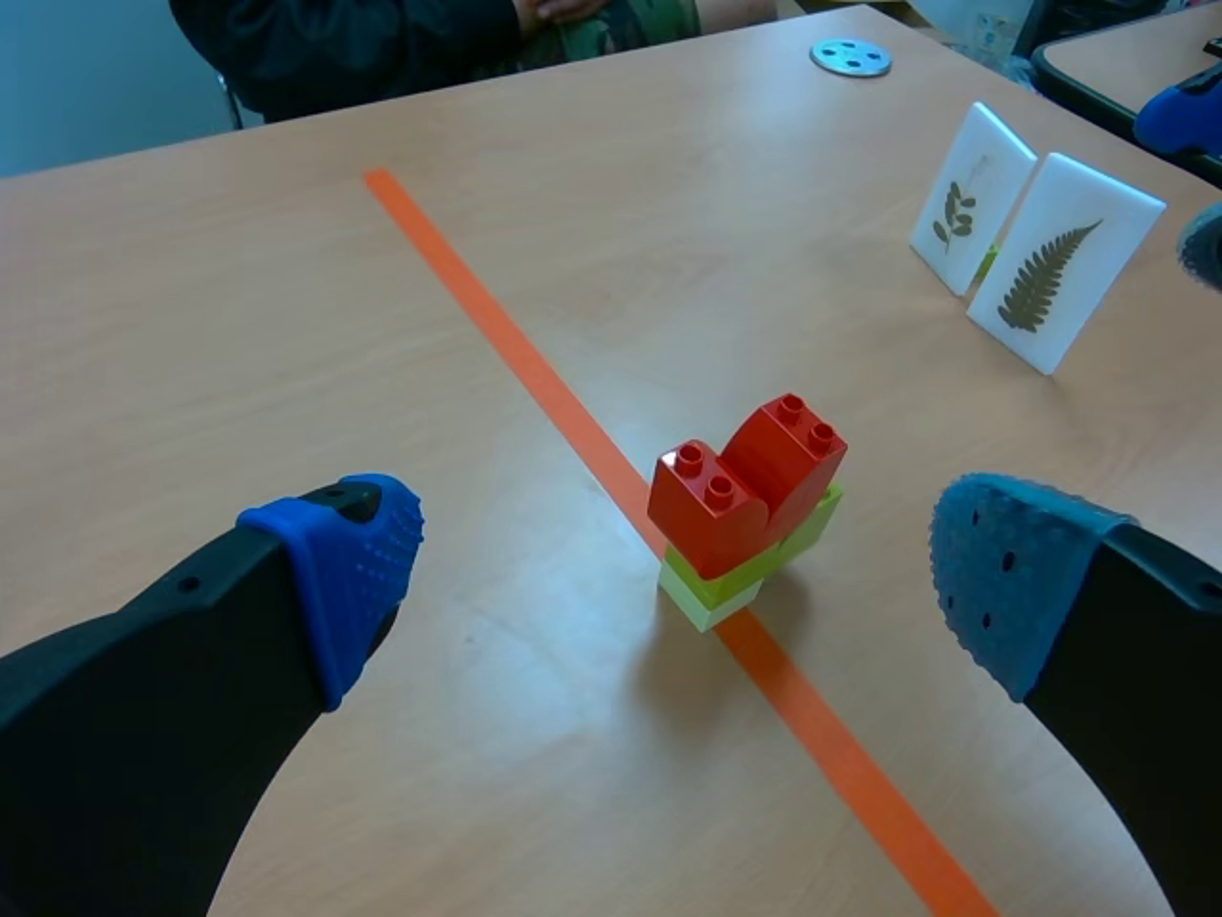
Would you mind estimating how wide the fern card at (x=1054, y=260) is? The fern card at (x=1054, y=260) has a width of 62 mm.
